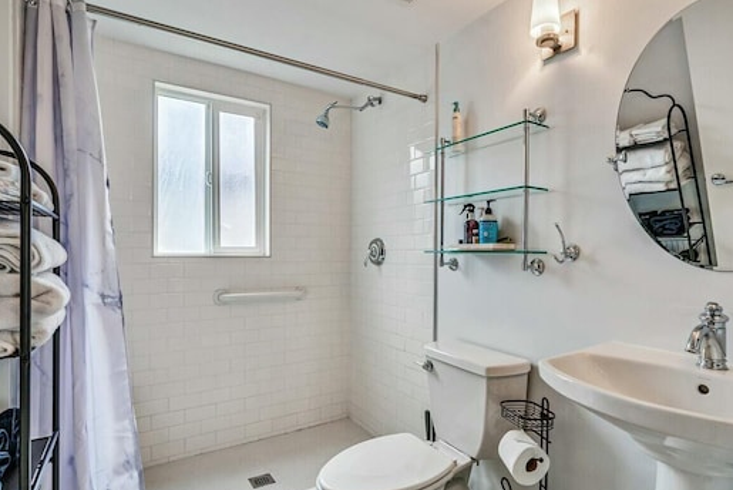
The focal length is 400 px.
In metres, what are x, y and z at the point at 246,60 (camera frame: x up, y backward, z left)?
(1.05, -2.39, 0.67)

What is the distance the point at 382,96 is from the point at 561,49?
49.3 inches

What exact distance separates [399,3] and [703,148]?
1311 mm

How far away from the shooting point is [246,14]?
1949 millimetres

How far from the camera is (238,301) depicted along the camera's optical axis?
2.49 m

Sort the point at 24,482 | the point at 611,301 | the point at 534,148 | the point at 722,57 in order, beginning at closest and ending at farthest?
the point at 24,482 < the point at 722,57 < the point at 611,301 < the point at 534,148

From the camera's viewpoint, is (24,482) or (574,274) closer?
(24,482)

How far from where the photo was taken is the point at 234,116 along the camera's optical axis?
102 inches

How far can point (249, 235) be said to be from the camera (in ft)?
8.67

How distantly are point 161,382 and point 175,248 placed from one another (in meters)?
0.75

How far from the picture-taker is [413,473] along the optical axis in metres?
1.36

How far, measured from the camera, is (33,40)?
1.39 meters

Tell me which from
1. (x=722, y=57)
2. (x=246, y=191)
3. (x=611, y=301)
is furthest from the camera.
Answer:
(x=246, y=191)

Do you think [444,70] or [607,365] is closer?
[607,365]

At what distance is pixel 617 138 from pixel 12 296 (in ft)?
5.44

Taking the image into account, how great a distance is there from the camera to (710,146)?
108 cm

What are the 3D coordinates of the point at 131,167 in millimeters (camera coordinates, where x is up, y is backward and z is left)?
(411, -2269, 1245)

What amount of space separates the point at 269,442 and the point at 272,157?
179cm

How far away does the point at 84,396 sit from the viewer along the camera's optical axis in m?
1.34

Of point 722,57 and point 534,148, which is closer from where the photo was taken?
point 722,57

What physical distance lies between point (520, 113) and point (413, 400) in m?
1.56

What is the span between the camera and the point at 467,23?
1.89 m

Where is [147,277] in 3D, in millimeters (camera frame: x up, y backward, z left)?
(-179, -2289, 1185)
